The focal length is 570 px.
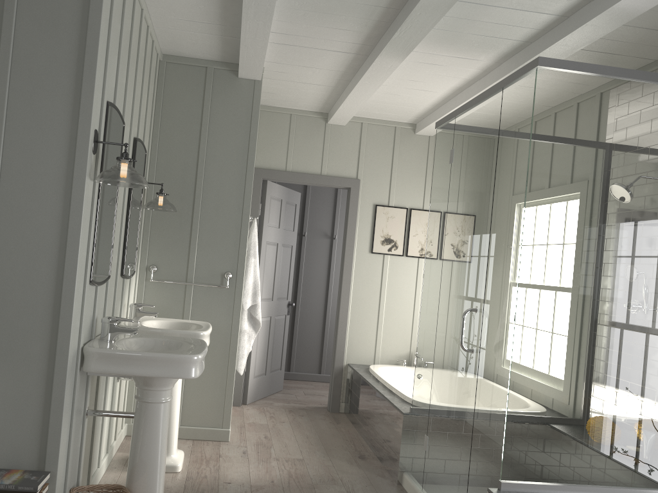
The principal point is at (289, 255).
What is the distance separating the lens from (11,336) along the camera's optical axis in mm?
2343

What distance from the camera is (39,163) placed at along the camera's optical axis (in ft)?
7.73

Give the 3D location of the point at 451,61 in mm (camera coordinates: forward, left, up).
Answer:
(3761, -1075, 1283)

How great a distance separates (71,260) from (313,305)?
446 centimetres

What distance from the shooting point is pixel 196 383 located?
4169mm

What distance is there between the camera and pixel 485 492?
2599 millimetres

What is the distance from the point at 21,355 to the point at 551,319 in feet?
7.45

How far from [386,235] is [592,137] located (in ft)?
9.47

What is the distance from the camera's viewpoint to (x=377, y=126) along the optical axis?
536 centimetres

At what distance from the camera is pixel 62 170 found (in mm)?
2365

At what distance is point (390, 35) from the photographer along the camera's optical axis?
3.27 meters

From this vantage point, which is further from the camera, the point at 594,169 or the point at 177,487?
the point at 177,487

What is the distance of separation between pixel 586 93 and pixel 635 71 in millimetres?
242

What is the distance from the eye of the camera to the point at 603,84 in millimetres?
2529

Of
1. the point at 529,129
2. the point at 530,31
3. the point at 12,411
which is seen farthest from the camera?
the point at 530,31

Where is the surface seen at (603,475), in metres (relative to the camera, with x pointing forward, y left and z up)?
(2.53, -1.40, -0.98)

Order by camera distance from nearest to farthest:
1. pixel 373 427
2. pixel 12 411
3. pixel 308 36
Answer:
pixel 12 411
pixel 308 36
pixel 373 427

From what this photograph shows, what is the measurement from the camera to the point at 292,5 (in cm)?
315

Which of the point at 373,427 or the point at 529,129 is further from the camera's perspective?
the point at 373,427

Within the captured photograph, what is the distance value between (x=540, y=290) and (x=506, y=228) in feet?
1.07

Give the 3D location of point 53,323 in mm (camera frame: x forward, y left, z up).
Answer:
(2359, 979, -282)

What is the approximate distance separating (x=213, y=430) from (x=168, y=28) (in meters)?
2.80

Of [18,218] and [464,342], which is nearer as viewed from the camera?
[18,218]
